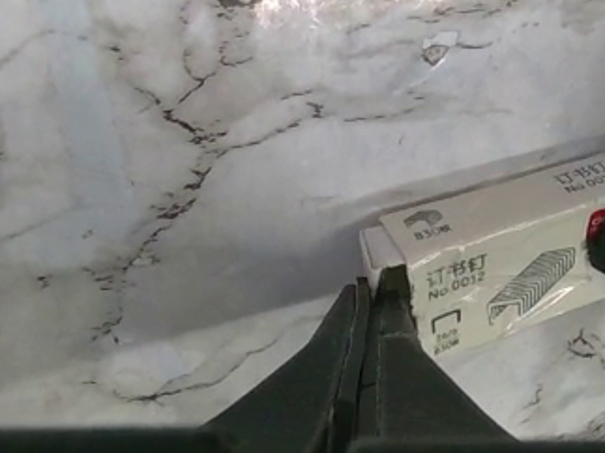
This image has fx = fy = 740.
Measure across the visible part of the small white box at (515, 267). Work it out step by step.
Real span ≈ 3.2 cm
Edges: (491, 186), (532, 323)
Apparent span = √((532 - 491)² + (323 - 186)²) = 143 px
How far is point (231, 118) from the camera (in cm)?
12.8
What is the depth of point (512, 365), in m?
0.19
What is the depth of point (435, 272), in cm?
14.2
